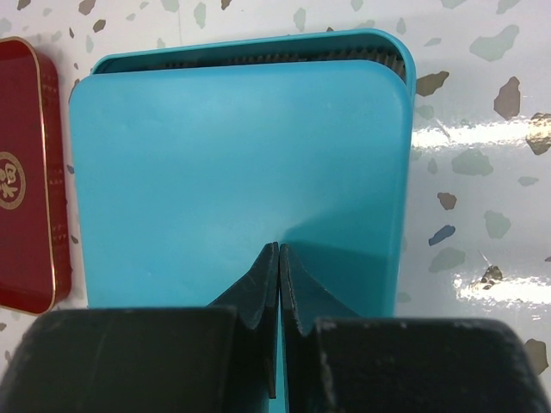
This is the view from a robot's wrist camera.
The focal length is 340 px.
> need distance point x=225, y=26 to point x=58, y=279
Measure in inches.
9.9 inches
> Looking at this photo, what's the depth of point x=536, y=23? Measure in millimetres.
165 millimetres
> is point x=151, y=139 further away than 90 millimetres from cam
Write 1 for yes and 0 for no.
1
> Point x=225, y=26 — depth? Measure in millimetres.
226 millimetres
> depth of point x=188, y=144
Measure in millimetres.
165 millimetres
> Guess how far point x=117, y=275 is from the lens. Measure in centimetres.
19.8 centimetres
